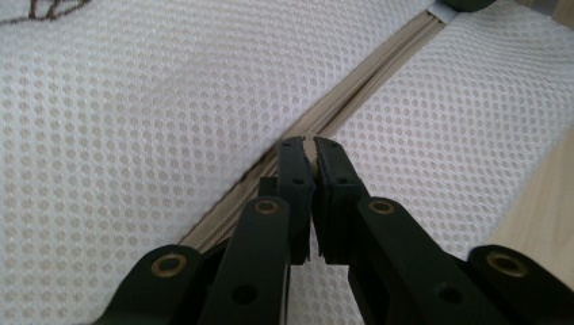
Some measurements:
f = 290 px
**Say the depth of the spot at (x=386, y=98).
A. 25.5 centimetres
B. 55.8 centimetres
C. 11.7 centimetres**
C. 11.7 centimetres

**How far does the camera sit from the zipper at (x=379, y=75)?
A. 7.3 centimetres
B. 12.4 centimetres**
B. 12.4 centimetres

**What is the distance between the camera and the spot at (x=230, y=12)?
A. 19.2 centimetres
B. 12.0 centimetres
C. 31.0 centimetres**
B. 12.0 centimetres

